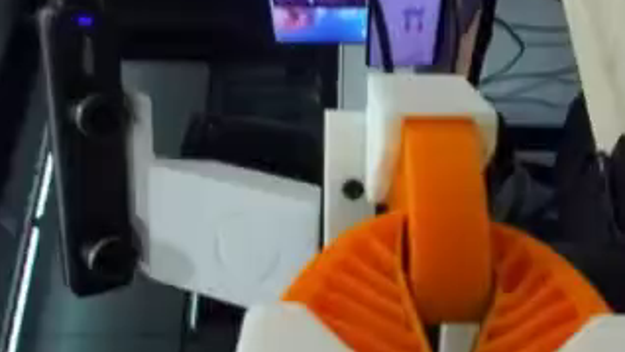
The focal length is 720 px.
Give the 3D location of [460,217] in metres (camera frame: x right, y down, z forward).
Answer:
(0.036, 0.010, 0.171)

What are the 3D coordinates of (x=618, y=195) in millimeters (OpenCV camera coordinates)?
(189, 12, 422)

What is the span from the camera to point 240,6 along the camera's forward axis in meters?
3.015

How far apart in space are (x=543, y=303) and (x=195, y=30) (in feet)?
9.686

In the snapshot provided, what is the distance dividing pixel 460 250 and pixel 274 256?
13.1 cm

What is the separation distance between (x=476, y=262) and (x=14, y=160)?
2.588 m

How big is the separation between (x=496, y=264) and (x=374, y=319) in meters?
0.033

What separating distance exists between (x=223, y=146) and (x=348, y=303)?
0.617 feet

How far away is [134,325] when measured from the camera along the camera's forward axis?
9.093ft

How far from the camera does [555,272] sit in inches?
6.42

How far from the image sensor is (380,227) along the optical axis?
0.180 meters

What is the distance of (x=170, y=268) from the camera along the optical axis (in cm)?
31.7

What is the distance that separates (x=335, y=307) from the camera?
0.545ft

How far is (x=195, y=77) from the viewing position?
9.750 ft

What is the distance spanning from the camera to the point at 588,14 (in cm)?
53.4

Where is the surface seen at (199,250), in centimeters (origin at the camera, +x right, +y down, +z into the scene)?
(-4.5, 3.1, 30.7)

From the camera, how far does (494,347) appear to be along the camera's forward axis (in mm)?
154
